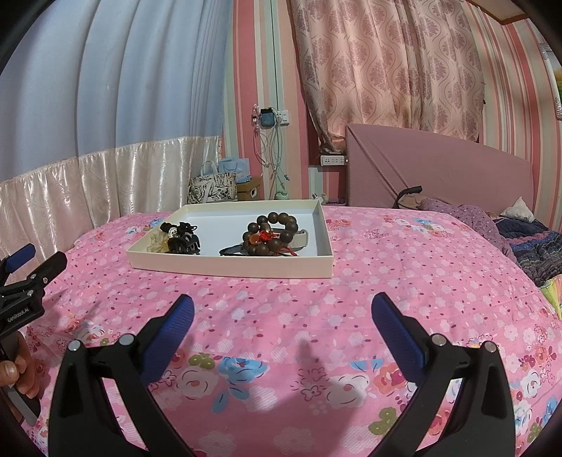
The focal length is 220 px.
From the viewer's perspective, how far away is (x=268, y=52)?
3.375 ft

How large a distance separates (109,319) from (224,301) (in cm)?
16.4

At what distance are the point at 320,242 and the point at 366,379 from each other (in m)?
0.241

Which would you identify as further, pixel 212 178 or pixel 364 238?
pixel 212 178

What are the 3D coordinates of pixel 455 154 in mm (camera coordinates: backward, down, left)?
(-1042, -512, -1180)

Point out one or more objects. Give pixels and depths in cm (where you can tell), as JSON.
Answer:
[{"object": "pink headboard", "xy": [439, 169], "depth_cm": 108.1}, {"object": "bedspread", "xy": [404, 281], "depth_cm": 24.3}, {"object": "shallow cream box", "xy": [228, 269], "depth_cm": 28.3}, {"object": "dark wooden bead bracelet", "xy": [270, 236]}]

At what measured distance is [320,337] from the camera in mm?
187

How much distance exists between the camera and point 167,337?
0.074 metres

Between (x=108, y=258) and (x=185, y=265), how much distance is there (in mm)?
210

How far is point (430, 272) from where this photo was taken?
0.248 meters

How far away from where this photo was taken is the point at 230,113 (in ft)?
4.024

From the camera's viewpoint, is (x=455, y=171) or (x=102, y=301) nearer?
(x=102, y=301)

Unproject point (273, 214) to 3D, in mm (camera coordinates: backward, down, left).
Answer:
(-362, -27, 14)

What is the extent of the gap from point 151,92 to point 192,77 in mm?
229

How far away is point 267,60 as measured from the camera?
1.055 metres

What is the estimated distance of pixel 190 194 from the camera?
0.946 meters

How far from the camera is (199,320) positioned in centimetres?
21.2

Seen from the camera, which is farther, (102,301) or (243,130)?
(243,130)
